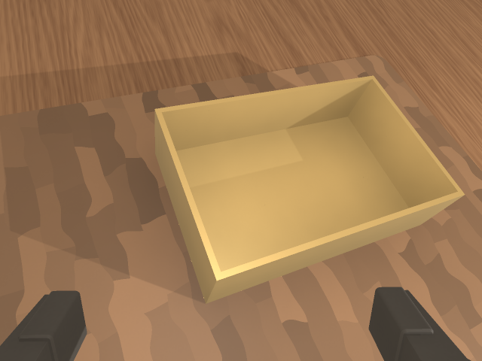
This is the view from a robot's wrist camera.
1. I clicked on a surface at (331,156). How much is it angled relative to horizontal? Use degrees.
0
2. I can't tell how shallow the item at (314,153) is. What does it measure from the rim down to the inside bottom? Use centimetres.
3.6
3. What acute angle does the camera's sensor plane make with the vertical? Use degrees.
56
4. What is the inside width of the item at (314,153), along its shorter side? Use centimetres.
8.6
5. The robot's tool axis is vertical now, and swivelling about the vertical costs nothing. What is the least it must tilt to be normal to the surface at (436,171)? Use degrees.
89
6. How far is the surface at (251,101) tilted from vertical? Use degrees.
1
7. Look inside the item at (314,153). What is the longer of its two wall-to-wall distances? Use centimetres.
13.6
